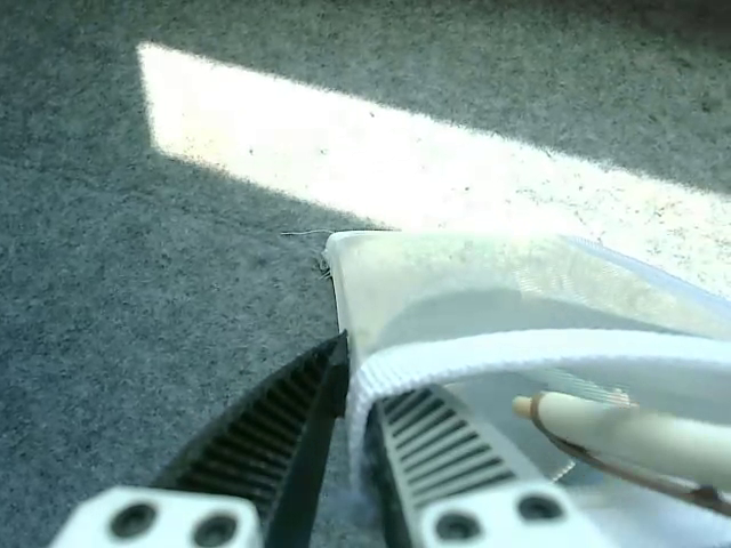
Q: Guess how far the spot at pixel column 551, row 518 is from the lens. [inches] Return JSON.
A: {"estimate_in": 3.0}
Q: What's the z-distance of the spot at pixel column 287, row 496 from the camera in inches? Return JSON.
A: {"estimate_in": 3.5}
Q: Give me the depth of the spot at pixel column 673, row 176. [inches] Return JSON.
A: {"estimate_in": 11.7}
Q: Which is closer to where the photo was taken from, the spot at pixel column 88, row 107 or the spot at pixel column 254, row 504? Return JSON.
A: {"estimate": "spot at pixel column 254, row 504"}
Q: Please tell me the depth of the spot at pixel column 279, row 320 as seen from the camera. [inches] Return JSON.
A: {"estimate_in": 11.1}
Q: From where this photo was taken, how far away is the spot at pixel column 94, row 248 in inches? Return JSON.
A: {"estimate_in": 11.5}
Q: Can you estimate how far the spot at pixel column 279, row 320 is from the spot at pixel column 94, row 248 in inches? Return JSON.
A: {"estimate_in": 4.4}
